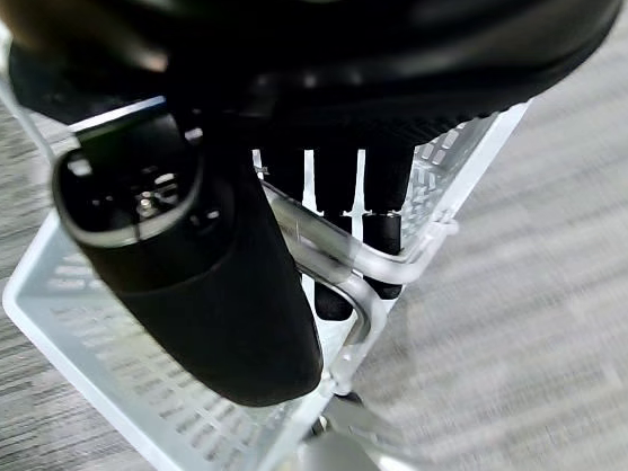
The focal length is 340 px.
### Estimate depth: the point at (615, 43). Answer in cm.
78 centimeters

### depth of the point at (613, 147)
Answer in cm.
69 centimeters

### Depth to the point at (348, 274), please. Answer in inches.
4 inches

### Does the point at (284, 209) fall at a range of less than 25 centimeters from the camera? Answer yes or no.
yes

